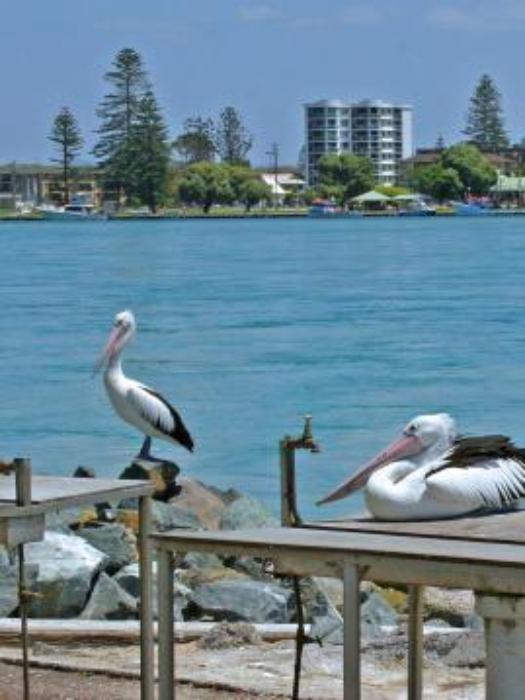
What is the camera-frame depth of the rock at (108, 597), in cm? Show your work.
Edge pixels: (78, 616), (137, 616)
Actual size across the view ≈ 26.0 cm
Size in pixels = 137 - 78 = 59 px
Focal length ≈ 2230 px
Distance from the camera = focal length * actual size / size in pixels = 2230 * 26.0 / 59 = 982.7 cm
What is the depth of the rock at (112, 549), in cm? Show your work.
Edge pixels: (91, 524), (125, 566)
Actual size across the view ≈ 27.2 cm
Size in pixels = sqrt((125 - 91)^2 + (566 - 524)^2) = 54 px
Distance from the camera = focal length * actual size / size in pixels = 2230 * 27.2 / 54 = 1123.3 cm
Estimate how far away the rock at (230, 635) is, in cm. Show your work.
Edge pixels: (196, 641), (260, 634)
Actual size across the view ≈ 25.8 cm
Size in pixels = sqrt((260 - 196)^2 + (641 - 634)^2) = 64 px
Distance from the camera = focal length * actual size / size in pixels = 2230 * 25.8 / 64 = 899.0 cm
